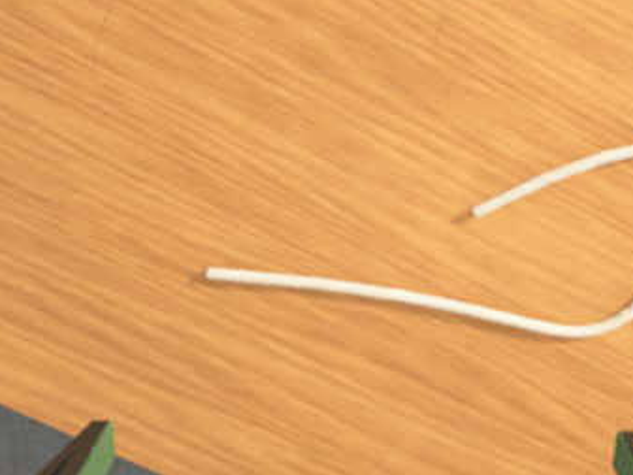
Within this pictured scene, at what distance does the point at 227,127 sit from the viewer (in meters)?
0.251

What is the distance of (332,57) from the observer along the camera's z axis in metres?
0.240

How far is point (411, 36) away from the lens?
0.772 feet

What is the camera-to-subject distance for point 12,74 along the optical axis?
25.0cm

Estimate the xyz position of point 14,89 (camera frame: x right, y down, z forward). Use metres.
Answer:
(-0.105, -0.052, 0.252)

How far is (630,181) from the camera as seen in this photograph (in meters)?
0.246

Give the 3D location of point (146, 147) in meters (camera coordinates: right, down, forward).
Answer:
(-0.060, -0.032, 0.255)

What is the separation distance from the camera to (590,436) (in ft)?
0.919

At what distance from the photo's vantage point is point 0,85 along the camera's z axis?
0.252 metres

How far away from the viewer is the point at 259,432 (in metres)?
0.290

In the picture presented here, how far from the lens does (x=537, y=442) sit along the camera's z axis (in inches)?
11.12
